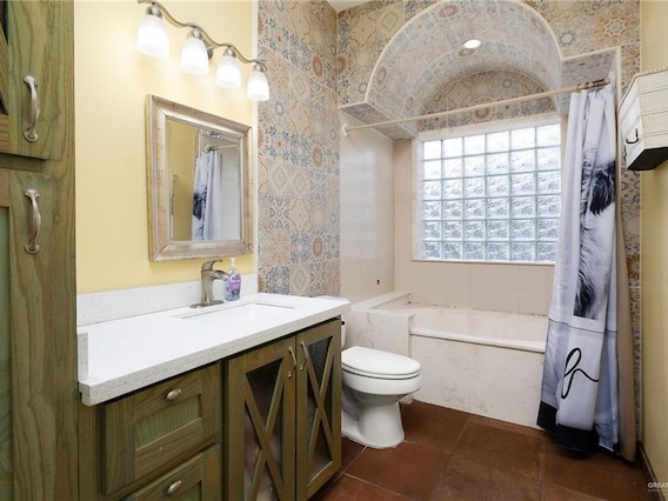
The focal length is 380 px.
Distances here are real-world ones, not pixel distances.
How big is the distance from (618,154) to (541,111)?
4.11 ft

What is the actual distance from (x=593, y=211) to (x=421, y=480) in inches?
64.3

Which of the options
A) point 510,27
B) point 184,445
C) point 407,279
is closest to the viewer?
point 184,445

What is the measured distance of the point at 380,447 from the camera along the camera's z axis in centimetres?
206

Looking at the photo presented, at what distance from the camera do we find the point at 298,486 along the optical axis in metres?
1.47

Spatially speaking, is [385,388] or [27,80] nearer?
[27,80]

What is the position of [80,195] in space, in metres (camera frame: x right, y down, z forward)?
(-0.89, -0.19, 1.35)

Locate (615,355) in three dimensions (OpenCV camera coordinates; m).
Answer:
(1.48, 0.55, 1.97)

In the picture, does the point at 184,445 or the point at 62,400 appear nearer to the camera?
the point at 62,400

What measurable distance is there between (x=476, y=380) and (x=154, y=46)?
247 centimetres

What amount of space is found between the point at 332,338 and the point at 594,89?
6.47ft

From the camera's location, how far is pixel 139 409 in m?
0.91

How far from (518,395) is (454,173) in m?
2.04

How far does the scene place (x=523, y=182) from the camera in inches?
127

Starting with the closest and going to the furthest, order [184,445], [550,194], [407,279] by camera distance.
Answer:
[184,445] → [550,194] → [407,279]

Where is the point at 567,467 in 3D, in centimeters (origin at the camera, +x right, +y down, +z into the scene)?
(117, 109, 188)

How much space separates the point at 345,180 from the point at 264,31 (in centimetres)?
115

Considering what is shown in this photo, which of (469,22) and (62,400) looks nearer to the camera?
(62,400)

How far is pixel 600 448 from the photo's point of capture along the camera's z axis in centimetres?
202

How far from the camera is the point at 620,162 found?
6.57ft

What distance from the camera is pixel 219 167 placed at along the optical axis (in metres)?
1.86

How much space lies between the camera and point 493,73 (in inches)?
128

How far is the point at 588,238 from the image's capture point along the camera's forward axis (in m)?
2.02
